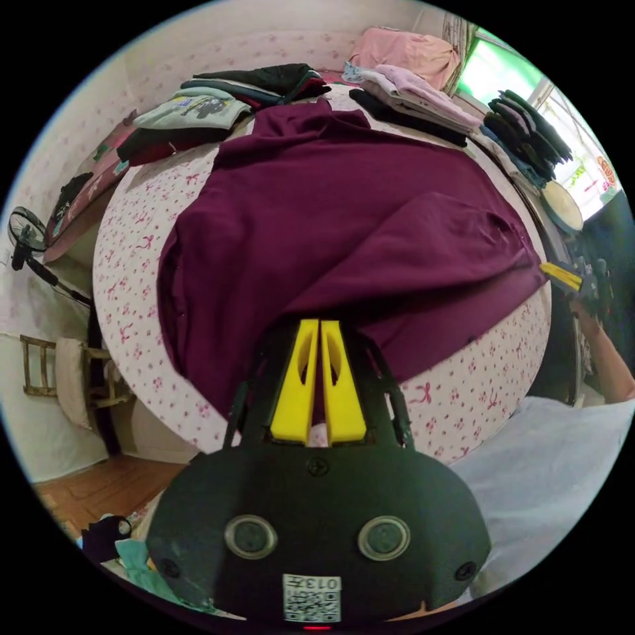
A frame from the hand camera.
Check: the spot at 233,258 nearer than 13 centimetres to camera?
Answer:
no
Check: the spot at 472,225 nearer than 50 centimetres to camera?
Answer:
yes
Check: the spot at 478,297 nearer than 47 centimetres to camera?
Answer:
yes
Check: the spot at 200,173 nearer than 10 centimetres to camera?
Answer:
no
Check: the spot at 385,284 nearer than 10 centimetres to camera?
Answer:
no
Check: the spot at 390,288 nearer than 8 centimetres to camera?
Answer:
no
